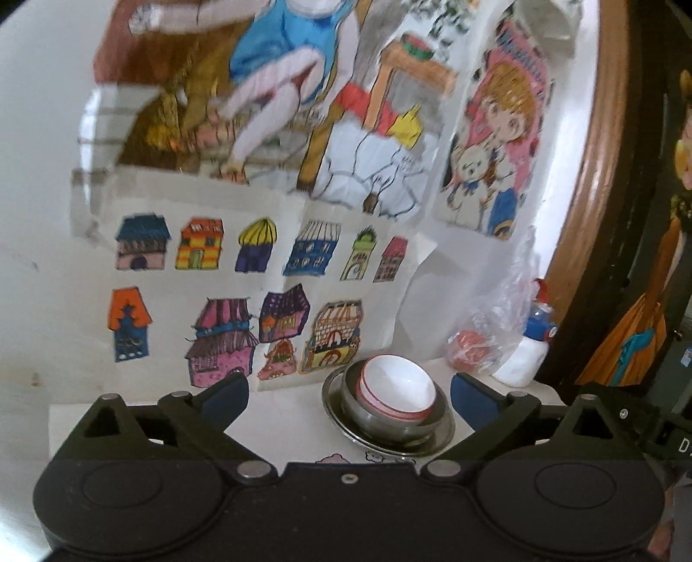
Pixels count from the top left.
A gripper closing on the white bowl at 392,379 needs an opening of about 8.7 centimetres.
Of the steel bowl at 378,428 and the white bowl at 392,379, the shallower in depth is the steel bowl.
